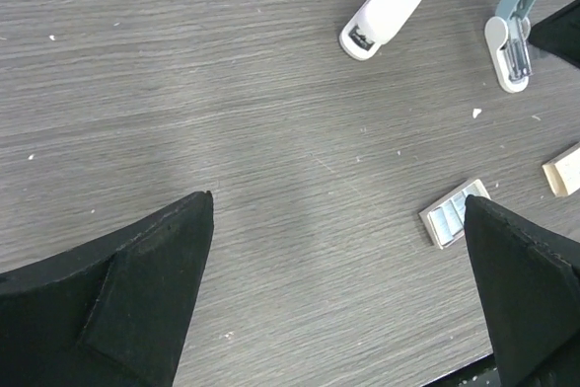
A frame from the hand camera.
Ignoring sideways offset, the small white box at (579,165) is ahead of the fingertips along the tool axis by 0.148 m.
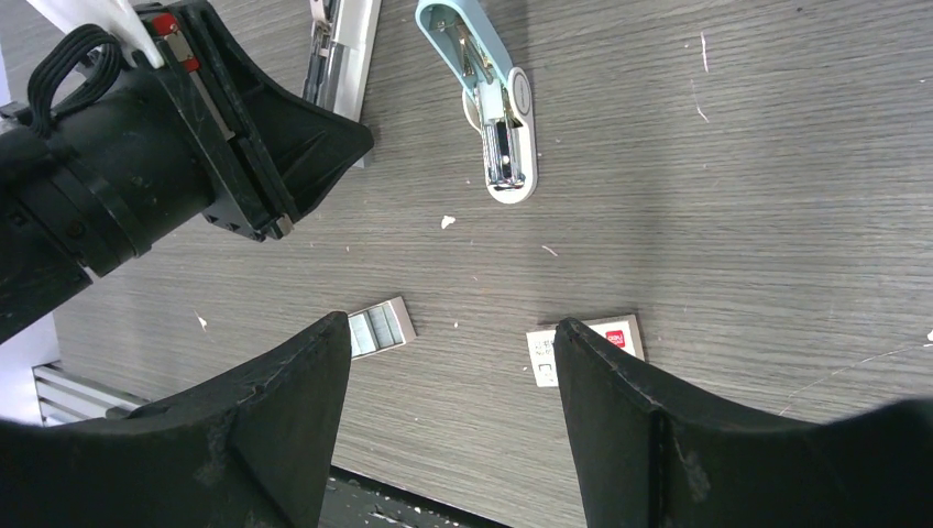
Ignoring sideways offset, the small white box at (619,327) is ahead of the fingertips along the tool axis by 0.042 m.
